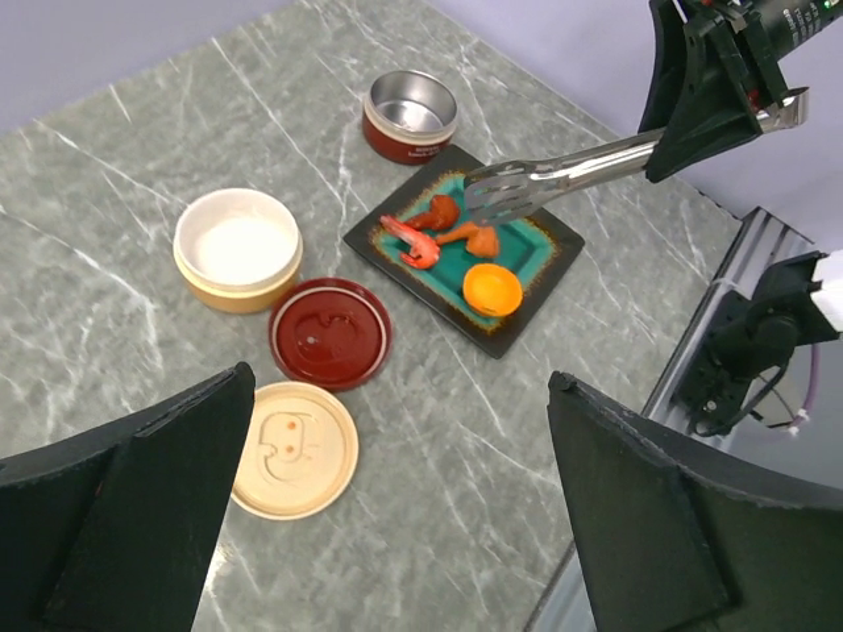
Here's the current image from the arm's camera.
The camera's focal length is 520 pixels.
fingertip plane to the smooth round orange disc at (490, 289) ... 11 in
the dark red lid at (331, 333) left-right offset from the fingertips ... left 3 in
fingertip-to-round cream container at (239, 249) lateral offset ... left 7 in
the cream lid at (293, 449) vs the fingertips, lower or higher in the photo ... lower
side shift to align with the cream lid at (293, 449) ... left 4 in
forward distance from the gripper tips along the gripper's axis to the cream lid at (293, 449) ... 5 in
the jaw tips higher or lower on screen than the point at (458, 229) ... lower
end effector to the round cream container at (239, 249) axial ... 12 in
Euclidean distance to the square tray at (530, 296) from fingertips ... 17 in
